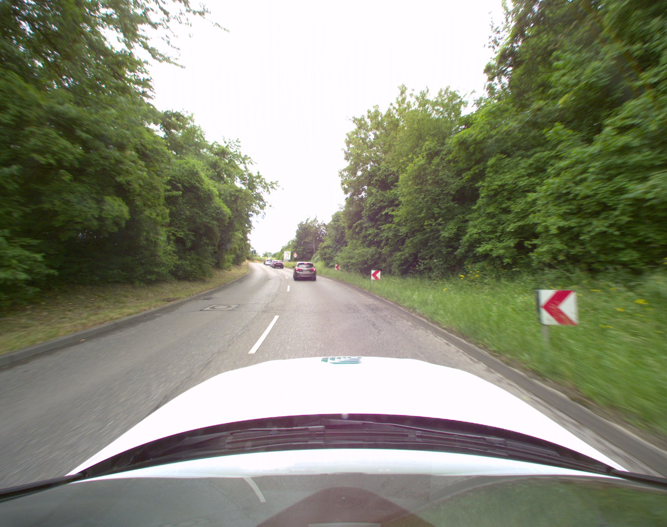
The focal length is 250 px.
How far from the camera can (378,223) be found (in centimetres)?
1785

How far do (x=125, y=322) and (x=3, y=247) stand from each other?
2571 millimetres

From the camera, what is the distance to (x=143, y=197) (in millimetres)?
7829

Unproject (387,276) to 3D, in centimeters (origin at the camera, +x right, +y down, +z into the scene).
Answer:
(319, 92, 1621)

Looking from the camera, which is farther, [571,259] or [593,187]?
[571,259]

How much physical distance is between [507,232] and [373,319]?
4794 mm

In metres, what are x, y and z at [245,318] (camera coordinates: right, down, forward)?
(-2.55, 1.54, 6.88)

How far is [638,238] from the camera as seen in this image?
4.74 metres

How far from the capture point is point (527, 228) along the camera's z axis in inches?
283

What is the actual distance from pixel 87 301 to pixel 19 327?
2.31 meters

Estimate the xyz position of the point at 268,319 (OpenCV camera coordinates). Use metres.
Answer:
(-1.86, 1.52, 6.64)

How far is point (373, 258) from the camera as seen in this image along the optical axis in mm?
17654

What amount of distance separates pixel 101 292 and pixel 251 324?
6.05 metres

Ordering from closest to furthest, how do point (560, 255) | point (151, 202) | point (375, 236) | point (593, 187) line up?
point (593, 187), point (560, 255), point (151, 202), point (375, 236)

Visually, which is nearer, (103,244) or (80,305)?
(80,305)

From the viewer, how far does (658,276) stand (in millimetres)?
4115

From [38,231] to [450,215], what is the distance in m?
13.7

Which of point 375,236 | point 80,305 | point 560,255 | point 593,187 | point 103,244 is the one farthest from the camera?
point 375,236

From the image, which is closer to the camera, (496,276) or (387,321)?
(387,321)

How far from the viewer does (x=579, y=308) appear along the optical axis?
4431 mm

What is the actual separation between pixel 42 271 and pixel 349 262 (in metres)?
17.4

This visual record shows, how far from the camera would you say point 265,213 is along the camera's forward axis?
20639 mm

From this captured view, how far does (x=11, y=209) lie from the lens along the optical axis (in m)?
5.63
